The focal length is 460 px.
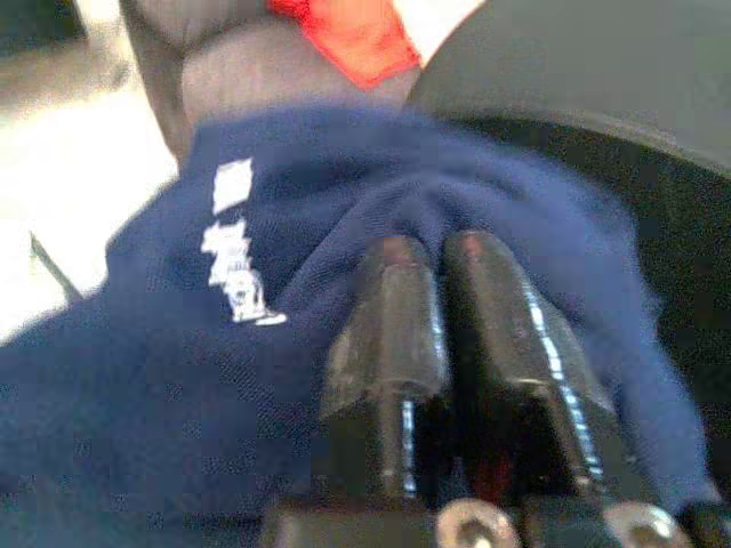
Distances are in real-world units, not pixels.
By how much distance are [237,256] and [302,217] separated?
2.1 cm

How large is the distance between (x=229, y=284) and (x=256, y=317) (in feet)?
0.051

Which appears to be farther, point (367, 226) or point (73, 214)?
point (73, 214)

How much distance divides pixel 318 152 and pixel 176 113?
2.974 ft

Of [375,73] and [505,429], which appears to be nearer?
[505,429]

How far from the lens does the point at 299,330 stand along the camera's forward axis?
10.6 centimetres

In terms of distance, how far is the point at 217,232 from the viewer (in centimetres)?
13.4

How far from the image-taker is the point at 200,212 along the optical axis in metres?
0.140

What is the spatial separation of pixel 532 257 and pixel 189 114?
863 millimetres

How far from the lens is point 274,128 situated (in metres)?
0.150

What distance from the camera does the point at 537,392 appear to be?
57mm

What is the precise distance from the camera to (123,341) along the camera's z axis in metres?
0.110

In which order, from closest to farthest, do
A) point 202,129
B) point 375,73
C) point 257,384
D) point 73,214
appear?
point 257,384, point 202,129, point 375,73, point 73,214

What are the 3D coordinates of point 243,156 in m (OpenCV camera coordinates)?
(-0.039, -0.037, 0.146)

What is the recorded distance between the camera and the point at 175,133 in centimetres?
96.4

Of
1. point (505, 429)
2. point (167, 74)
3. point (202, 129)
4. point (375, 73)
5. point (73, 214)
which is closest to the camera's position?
point (505, 429)

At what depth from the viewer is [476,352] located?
6.3cm

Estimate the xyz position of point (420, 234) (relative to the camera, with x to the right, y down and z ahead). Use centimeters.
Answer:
(1.3, -0.8, 10.5)

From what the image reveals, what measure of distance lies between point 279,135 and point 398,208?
0.057 m

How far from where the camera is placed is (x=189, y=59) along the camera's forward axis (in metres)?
0.782

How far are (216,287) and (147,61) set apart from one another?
94.3cm

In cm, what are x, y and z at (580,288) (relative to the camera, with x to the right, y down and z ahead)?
(4.7, 0.4, 10.0)

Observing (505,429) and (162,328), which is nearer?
(505,429)
